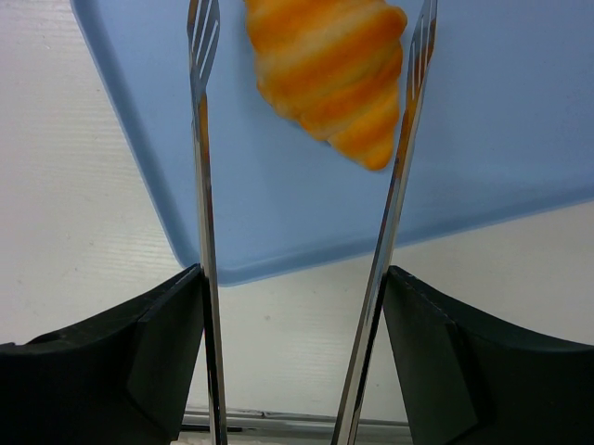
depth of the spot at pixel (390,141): 0.210 meters.
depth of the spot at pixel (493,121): 0.225 meters.
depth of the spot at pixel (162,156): 0.238 meters.
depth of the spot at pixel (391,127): 0.205 meters.
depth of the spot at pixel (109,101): 0.228 meters.
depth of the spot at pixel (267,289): 0.270 meters.
